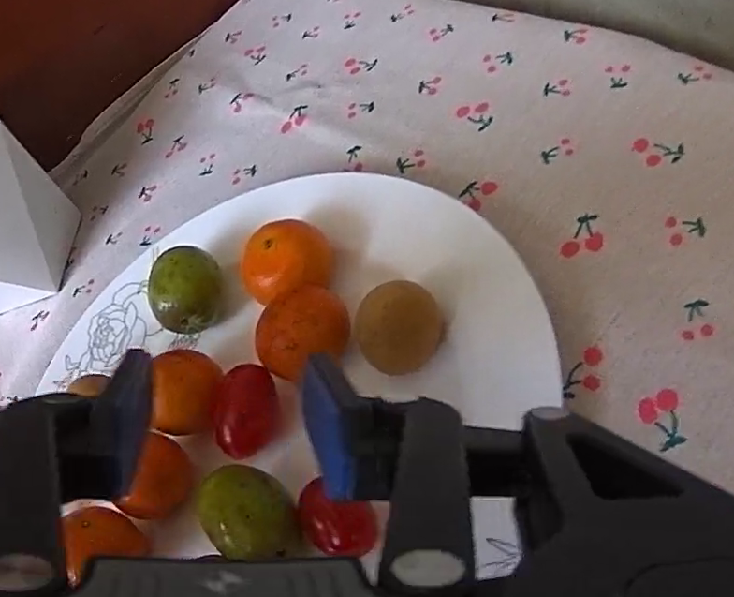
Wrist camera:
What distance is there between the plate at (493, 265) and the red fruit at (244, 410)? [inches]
3.5 inches.
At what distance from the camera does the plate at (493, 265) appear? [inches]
8.5 inches.
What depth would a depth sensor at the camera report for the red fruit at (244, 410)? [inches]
8.6 inches.
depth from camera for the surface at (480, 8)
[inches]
12.0 inches.
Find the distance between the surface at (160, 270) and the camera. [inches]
9.8 inches.
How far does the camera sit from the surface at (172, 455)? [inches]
8.5 inches.
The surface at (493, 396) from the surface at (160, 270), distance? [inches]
5.1 inches.
